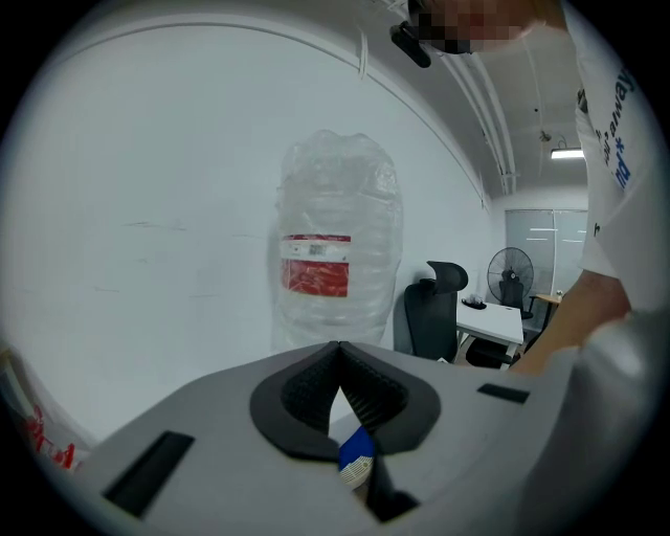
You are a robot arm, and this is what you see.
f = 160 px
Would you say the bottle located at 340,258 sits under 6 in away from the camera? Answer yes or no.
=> no
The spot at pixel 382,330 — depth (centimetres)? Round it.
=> about 28 cm
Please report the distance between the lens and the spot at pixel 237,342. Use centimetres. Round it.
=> about 34 cm
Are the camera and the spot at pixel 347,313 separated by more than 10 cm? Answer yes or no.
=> yes
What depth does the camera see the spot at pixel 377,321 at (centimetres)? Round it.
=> about 26 cm
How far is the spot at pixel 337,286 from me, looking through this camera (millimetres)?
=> about 221 mm
